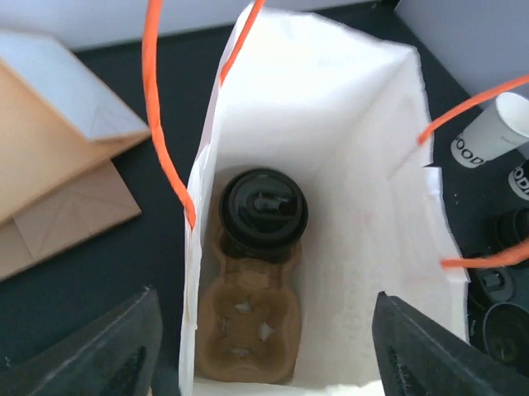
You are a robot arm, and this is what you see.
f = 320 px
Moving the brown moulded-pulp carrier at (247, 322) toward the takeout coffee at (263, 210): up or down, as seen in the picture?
Up
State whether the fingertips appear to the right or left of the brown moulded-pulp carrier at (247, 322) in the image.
Right
